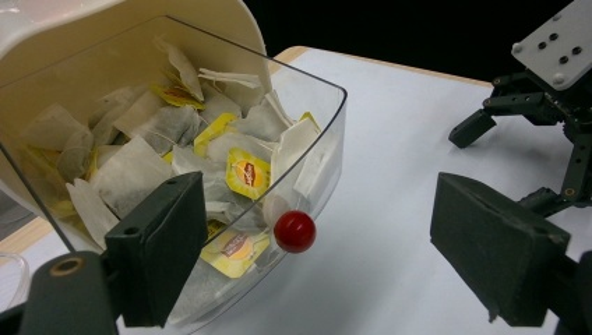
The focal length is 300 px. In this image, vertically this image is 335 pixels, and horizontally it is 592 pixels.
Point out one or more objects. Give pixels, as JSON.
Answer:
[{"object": "small red knob", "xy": [293, 231]}]

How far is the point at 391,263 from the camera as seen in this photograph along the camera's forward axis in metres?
0.24

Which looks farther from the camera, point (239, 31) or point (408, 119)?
point (408, 119)

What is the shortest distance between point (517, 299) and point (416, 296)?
177mm

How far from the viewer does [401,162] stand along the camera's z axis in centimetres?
32.0

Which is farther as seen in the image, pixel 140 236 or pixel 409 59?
pixel 409 59

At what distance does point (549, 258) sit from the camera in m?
0.06

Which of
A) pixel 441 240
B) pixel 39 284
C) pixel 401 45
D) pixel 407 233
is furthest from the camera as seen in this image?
pixel 401 45

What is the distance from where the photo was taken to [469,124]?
299 millimetres

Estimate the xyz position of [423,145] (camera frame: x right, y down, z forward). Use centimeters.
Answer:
(14.0, -2.4, 33.2)

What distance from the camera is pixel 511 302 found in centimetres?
6.6

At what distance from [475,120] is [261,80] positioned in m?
0.23

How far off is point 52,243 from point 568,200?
1.537ft

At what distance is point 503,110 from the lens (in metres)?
0.28

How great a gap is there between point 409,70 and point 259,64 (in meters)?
0.35

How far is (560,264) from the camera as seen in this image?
0.06 meters

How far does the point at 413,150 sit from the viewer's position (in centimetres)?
32.9

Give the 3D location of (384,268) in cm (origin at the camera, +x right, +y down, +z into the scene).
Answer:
(7.1, 8.1, 24.2)
